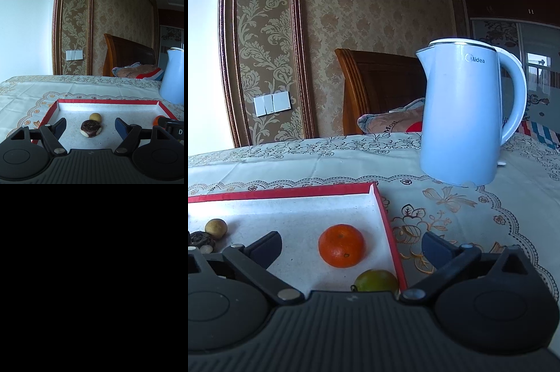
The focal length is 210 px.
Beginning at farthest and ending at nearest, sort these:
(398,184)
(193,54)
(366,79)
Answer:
(366,79) > (193,54) > (398,184)

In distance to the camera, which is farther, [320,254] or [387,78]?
[387,78]

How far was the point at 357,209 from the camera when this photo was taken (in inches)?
10.79

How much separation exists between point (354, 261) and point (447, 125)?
0.805 feet

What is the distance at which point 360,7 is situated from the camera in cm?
103.6

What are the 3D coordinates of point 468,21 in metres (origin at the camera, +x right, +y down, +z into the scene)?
(1.670, -2.673, 2.476)

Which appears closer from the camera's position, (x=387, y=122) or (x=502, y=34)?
(x=387, y=122)

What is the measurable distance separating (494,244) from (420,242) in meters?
0.09

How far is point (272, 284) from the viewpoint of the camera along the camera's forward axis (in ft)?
0.19

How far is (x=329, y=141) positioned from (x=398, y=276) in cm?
45.6

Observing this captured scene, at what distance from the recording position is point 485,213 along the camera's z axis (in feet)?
0.85

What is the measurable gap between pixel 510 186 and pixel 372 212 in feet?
0.81

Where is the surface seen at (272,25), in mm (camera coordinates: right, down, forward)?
(-446, -741, 691)

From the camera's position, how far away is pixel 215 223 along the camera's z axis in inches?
8.23

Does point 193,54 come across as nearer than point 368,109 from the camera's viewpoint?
Yes

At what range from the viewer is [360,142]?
1.748 ft

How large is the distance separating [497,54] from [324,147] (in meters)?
0.43

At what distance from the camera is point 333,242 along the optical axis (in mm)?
184

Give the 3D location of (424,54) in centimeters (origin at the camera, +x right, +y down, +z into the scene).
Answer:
(8.8, -21.1, 29.3)

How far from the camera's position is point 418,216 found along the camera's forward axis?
26.5 centimetres

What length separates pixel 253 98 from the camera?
2.530ft

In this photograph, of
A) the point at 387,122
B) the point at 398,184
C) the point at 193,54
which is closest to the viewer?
the point at 398,184

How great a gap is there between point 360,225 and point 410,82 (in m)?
1.50
